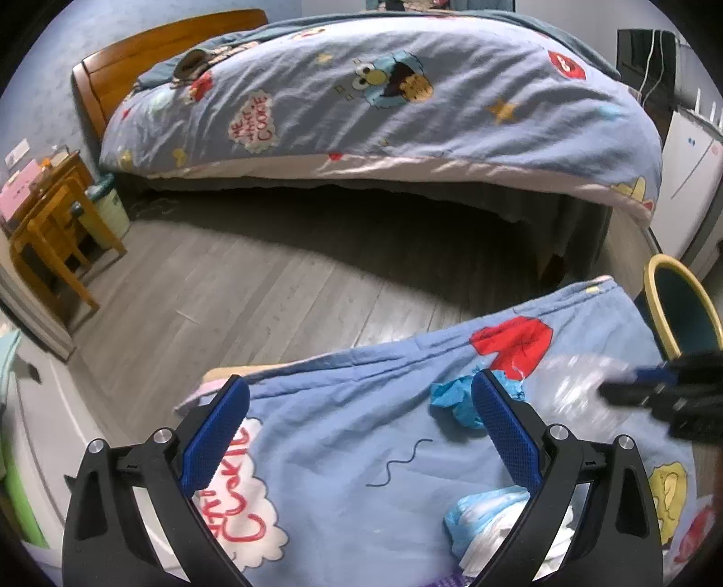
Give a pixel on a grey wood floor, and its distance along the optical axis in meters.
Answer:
(271,294), 0.599 meters

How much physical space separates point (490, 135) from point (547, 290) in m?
0.389

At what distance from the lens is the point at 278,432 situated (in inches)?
7.55

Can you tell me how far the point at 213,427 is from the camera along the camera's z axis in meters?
0.077

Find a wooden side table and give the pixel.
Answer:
[50,217]

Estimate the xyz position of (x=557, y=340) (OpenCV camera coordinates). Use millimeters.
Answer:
(193, 42, 222)

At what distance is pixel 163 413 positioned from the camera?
438 mm

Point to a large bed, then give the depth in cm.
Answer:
(384, 100), 39.9 cm

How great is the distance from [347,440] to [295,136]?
558mm

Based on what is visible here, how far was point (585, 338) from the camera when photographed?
219 millimetres

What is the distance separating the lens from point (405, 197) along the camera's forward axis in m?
0.760

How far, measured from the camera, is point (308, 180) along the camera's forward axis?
23.46 inches

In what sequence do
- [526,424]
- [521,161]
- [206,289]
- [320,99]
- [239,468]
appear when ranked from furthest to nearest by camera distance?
1. [206,289]
2. [320,99]
3. [521,161]
4. [239,468]
5. [526,424]

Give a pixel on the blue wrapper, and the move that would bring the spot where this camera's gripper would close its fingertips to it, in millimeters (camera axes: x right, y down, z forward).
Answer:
(452, 398), offset (64, 36, 50)

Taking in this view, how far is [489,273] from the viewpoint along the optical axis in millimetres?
585

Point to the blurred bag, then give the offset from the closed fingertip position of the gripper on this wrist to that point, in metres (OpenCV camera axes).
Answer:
(574,389), offset (0.198, 0.050, 0.062)

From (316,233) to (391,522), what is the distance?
658mm

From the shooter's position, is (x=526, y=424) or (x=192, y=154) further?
(x=192, y=154)

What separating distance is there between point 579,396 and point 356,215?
662 mm

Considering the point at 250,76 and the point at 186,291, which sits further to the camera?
the point at 186,291

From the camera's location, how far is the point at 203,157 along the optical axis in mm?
627

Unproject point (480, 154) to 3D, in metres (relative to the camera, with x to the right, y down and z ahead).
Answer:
(0.181, -0.219, 0.357)
